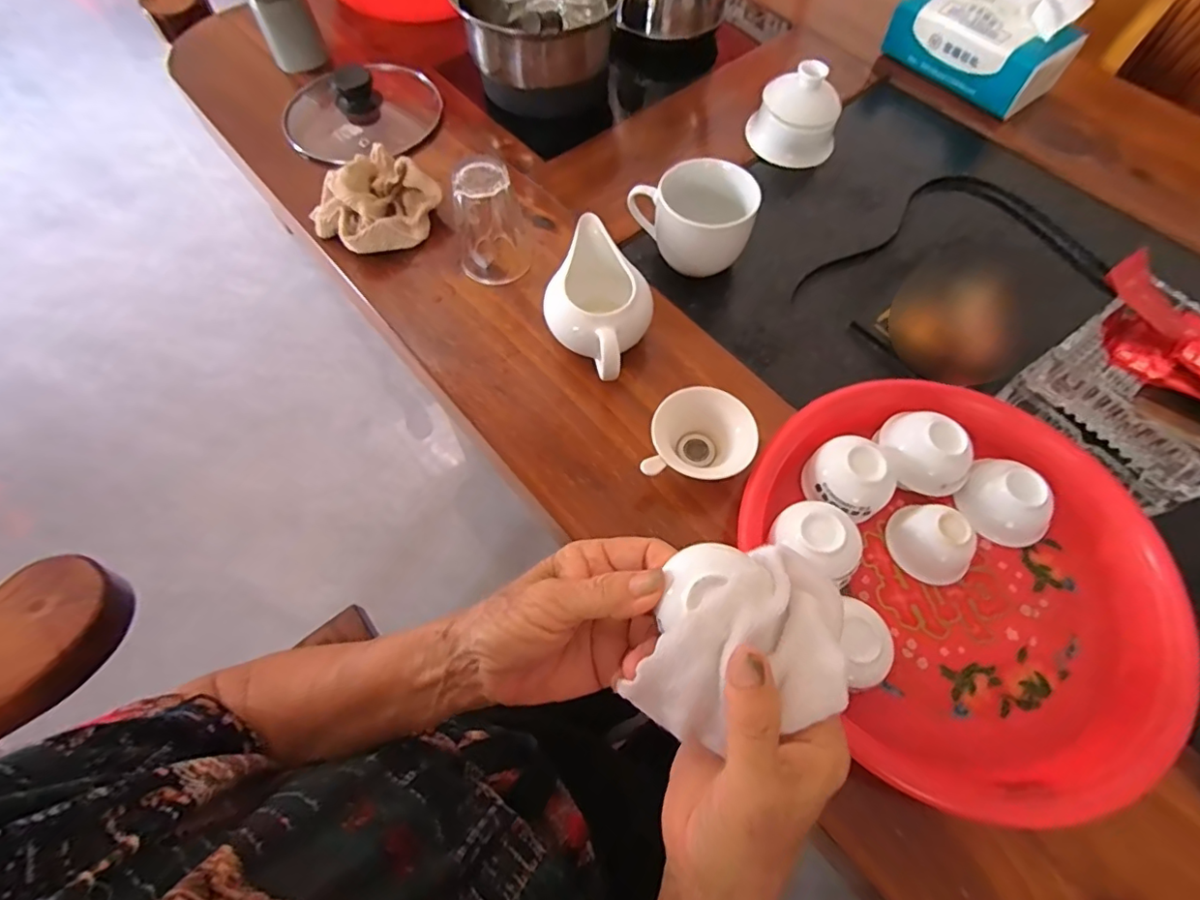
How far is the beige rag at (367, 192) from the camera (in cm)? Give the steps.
Opposite edges: (324, 180), (430, 227)
Physical size ≈ 10.0 cm
Size in pixels = √((430 - 324)² + (227 - 180)²) = 116 px
Focal length ≈ 550 px
Depth = focal length × physical size / size in pixels = 550 × 10.0 / 116 = 47.4 cm
